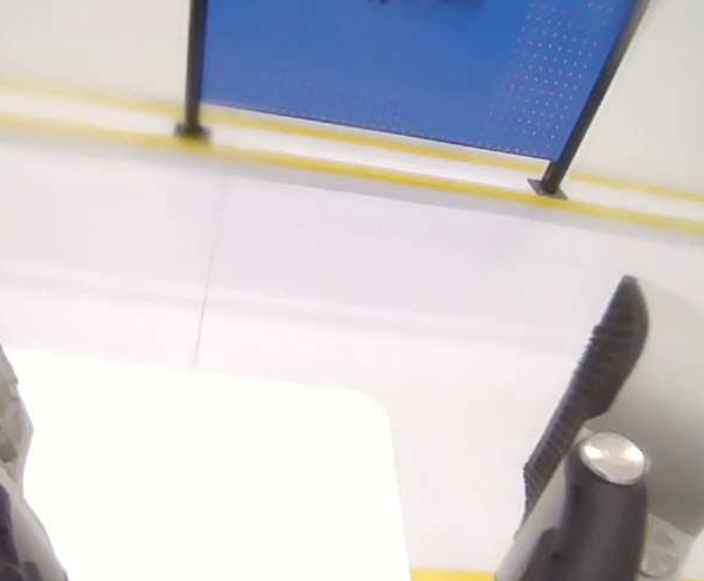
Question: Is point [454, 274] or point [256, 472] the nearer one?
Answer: point [256, 472]

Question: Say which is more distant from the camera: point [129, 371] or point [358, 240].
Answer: point [358, 240]

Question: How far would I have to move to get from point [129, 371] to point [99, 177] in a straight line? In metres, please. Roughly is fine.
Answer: around 1.5 metres

